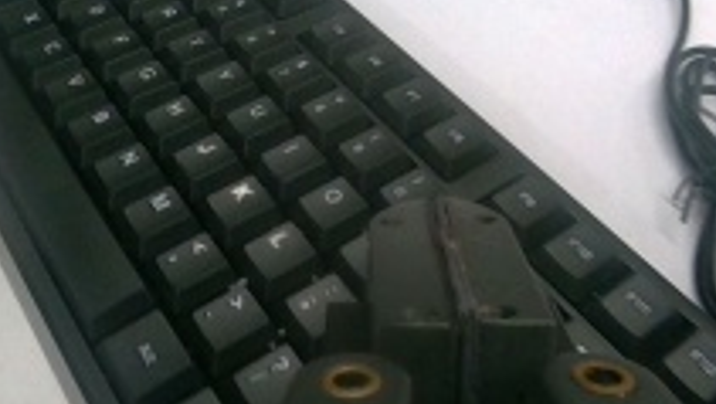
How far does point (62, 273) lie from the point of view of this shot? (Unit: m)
0.179 meters

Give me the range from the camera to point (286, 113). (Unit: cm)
21.6 centimeters

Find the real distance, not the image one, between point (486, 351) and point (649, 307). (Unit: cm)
10.6 centimeters

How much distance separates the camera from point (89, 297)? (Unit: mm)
173 millimeters

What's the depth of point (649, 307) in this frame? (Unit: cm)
16.9 centimeters

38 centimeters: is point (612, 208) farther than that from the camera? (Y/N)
N

